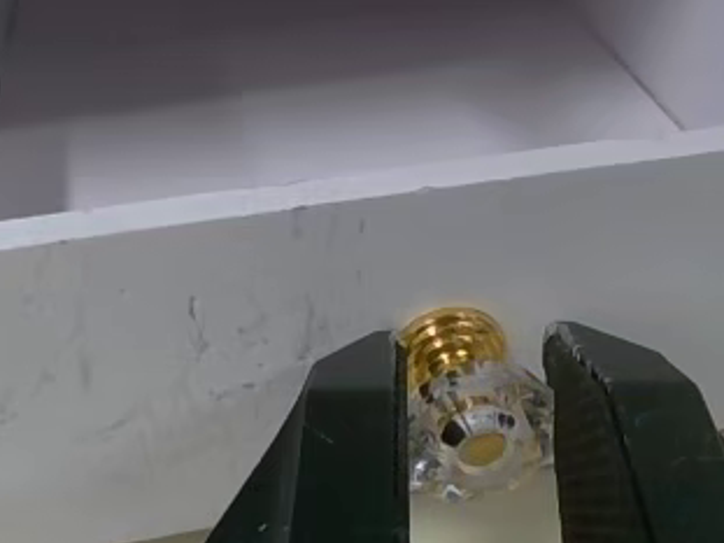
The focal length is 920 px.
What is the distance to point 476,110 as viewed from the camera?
177 millimetres

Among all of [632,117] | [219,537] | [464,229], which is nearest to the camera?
[219,537]

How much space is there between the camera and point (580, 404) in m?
0.085

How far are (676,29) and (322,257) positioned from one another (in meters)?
0.107

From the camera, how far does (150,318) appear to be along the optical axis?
3.73 inches

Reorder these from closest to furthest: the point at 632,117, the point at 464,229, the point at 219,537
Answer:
the point at 219,537
the point at 464,229
the point at 632,117

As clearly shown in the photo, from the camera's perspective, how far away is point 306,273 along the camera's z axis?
0.093 m

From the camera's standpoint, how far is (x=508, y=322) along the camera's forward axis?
0.101 m

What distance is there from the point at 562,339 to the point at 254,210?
0.035m

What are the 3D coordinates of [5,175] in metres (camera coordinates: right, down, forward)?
(-0.064, -0.017, 0.166)

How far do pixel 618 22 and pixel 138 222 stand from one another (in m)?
0.134

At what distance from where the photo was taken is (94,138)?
176mm

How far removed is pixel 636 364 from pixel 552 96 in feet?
0.343

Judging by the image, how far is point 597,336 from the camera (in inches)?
3.71

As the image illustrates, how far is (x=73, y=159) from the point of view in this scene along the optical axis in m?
0.171

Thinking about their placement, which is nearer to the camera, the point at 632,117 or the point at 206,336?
the point at 206,336

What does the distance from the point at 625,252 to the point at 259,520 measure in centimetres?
5.1

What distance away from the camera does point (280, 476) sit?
7.1 centimetres

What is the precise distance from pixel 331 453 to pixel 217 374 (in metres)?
0.030

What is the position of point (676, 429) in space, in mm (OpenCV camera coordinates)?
(25, 12, 71)

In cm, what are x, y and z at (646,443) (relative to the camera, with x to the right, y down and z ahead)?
(2.2, 1.3, 7.0)

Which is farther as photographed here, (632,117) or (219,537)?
(632,117)

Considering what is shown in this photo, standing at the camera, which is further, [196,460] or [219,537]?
[196,460]
